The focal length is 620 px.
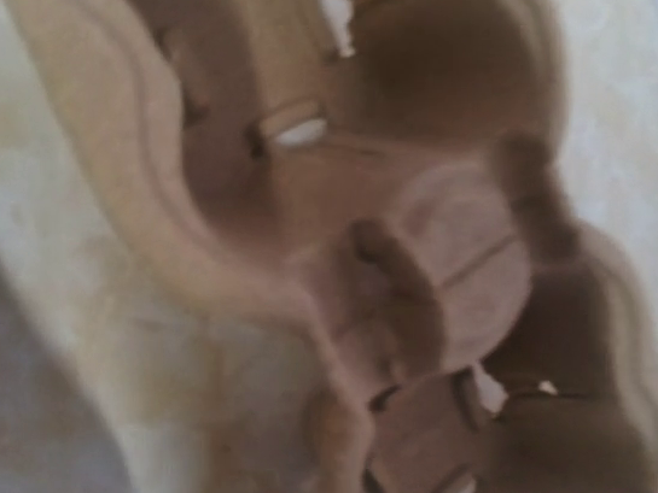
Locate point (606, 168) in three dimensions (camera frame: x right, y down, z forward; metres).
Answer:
(0.098, -0.028, 0.206)

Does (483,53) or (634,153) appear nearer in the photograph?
(483,53)

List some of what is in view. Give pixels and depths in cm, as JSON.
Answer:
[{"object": "brown pulp cup carrier", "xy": [350, 244], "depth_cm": 10.9}]

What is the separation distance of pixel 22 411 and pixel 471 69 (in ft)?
0.384

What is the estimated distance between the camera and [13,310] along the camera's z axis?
0.108m

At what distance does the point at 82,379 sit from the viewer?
0.114 metres

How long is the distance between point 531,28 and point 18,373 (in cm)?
12.4

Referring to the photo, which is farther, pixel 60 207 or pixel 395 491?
pixel 395 491

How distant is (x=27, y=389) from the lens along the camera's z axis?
0.355 ft

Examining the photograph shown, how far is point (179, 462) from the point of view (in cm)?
12.4

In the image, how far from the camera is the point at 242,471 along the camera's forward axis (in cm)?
13.2

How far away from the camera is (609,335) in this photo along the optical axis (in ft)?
0.472

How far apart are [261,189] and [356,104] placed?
0.036 meters

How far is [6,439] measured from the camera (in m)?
0.106

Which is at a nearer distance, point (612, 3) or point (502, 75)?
point (502, 75)

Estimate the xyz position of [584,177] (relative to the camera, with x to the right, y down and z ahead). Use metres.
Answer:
(0.087, -0.023, 0.199)

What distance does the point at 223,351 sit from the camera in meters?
0.130

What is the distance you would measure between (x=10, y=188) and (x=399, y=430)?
0.350 ft
